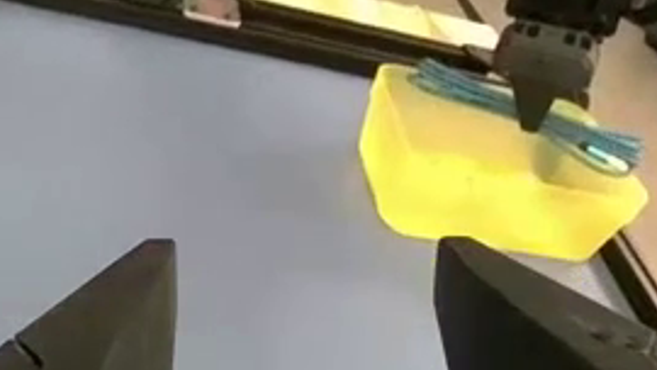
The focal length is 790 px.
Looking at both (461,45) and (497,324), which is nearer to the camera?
(497,324)

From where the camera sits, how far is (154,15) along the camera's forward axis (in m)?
0.64

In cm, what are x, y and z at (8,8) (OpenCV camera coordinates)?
(-25.4, -14.0, 59.8)

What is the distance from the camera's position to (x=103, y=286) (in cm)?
8.6

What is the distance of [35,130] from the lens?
496mm

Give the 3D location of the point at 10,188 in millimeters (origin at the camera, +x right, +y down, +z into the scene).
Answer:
(-187, 2, 450)

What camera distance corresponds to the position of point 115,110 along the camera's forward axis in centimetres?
54.1

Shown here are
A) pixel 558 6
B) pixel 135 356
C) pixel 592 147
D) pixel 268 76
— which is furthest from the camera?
pixel 268 76

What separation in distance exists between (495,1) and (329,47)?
271.6 centimetres

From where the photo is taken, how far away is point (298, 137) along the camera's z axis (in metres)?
0.59

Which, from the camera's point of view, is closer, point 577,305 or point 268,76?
point 577,305

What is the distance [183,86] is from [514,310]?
532 mm

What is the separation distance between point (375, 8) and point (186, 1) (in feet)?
0.74

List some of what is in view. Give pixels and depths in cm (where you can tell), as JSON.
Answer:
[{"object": "green cable", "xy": [594, 144]}, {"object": "yellow bin", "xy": [495, 181], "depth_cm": 52.8}]

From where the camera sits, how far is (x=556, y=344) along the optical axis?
8.0cm

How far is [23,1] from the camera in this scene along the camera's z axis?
60.8 centimetres

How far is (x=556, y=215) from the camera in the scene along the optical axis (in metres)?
0.56

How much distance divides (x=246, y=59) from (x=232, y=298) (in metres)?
0.27
